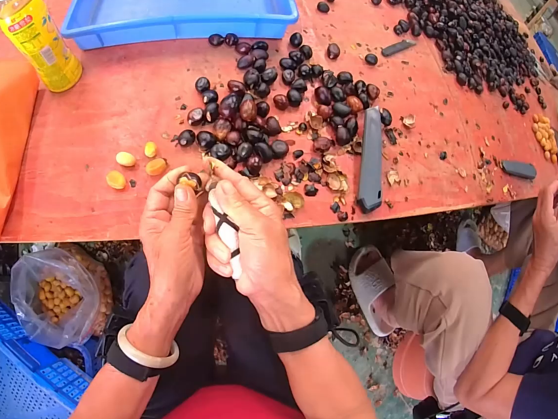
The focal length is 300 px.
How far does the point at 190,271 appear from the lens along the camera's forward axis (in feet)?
0.891

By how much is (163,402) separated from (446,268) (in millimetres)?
414

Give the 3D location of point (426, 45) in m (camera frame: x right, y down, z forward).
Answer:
(0.330, -0.327, 0.514)

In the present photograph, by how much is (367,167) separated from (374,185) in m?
0.025

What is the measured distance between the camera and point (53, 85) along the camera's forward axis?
12.75 inches

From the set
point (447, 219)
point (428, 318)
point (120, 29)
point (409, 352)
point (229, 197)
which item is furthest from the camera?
point (447, 219)

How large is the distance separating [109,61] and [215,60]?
0.556 feet

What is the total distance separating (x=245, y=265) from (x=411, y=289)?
325mm

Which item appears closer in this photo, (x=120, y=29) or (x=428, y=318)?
(x=120, y=29)

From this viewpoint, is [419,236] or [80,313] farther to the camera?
[419,236]

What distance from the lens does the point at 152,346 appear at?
10.19 inches

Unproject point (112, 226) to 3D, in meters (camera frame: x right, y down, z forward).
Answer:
(-0.201, 0.022, 0.329)

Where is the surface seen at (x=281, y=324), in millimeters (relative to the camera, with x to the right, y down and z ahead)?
(6, 109, 276)

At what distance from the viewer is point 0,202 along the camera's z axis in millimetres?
263

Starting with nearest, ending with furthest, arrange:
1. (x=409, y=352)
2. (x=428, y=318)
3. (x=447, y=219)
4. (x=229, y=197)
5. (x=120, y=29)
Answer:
1. (x=229, y=197)
2. (x=120, y=29)
3. (x=428, y=318)
4. (x=409, y=352)
5. (x=447, y=219)

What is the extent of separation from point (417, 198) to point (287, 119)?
0.224 meters

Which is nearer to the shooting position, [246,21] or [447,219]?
[246,21]

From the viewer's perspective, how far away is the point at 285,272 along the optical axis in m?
0.264

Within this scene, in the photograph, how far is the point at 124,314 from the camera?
0.304 metres

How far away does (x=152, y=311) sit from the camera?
0.256 meters

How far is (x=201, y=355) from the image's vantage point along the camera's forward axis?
0.362 m

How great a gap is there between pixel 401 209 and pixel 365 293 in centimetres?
39.9

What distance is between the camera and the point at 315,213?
0.384m
